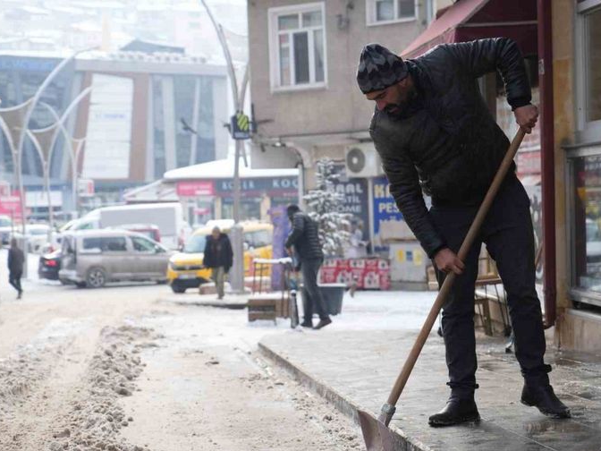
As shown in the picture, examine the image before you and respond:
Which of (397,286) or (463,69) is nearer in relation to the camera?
(463,69)

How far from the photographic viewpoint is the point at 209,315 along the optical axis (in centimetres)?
2287

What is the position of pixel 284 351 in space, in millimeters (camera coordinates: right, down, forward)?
(-164, 1317, 12554)

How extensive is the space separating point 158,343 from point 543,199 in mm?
7233

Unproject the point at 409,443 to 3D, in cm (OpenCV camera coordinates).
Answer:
(55, 111, 611)

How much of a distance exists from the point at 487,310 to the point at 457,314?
19.8ft

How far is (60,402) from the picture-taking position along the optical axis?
369 inches

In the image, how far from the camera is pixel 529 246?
614 centimetres

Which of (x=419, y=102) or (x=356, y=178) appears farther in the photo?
(x=356, y=178)

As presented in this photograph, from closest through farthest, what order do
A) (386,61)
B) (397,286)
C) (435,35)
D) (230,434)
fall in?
1. (386,61)
2. (230,434)
3. (435,35)
4. (397,286)

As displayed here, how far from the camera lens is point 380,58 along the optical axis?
577 centimetres

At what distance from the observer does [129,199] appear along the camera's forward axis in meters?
75.0

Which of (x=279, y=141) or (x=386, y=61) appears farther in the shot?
(x=279, y=141)

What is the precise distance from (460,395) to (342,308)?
15728 millimetres

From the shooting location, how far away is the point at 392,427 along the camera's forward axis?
6526 millimetres

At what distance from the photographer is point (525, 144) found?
12.5m

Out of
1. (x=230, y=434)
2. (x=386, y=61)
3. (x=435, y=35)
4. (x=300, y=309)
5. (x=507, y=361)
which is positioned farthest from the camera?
(x=300, y=309)

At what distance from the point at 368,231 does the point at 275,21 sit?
18.4 feet

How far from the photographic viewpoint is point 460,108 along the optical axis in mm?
6030

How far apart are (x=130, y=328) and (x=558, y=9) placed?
9833 mm

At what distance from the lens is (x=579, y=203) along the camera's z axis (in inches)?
386

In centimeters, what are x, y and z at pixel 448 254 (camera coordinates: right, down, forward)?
(74, 15, 604)

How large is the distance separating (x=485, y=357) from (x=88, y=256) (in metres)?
27.1
